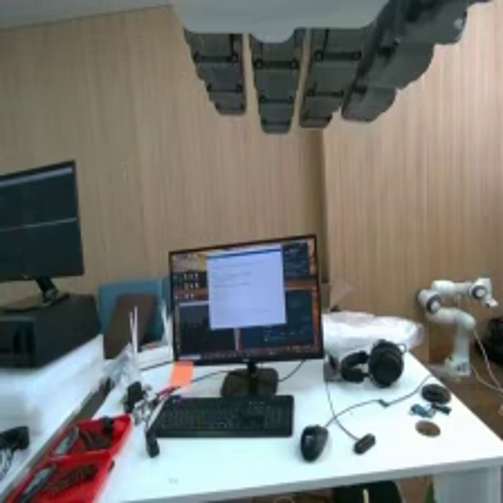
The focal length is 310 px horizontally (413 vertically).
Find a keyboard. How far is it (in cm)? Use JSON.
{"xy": [230, 416], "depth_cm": 93.8}
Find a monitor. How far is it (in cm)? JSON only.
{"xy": [250, 304], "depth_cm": 107.8}
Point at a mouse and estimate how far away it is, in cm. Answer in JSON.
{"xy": [313, 441], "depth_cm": 77.6}
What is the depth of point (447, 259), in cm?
255.7
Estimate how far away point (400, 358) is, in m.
0.997
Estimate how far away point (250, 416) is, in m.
0.927
